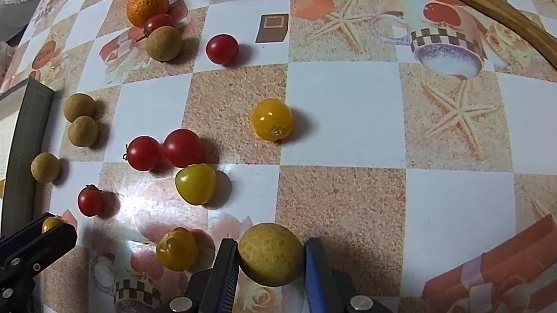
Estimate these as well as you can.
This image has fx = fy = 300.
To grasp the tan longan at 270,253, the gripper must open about 2.4 cm.
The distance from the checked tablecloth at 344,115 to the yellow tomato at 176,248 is 11.1 cm.
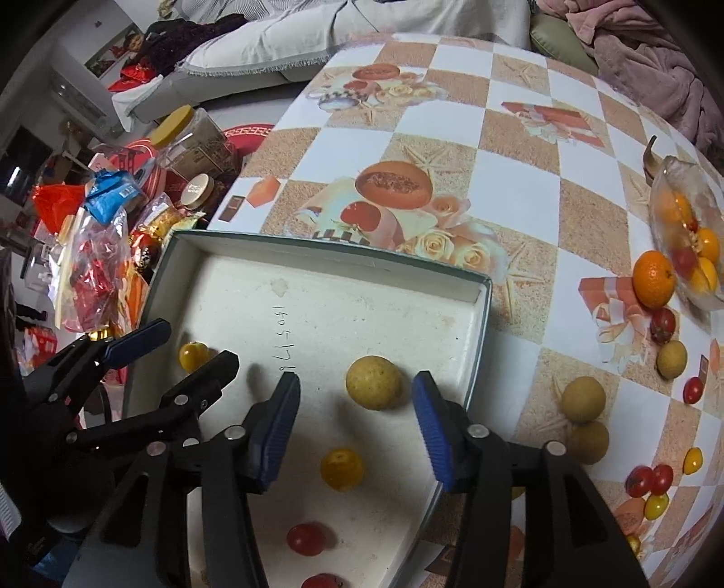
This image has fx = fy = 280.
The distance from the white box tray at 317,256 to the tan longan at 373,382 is 7.2 cm.
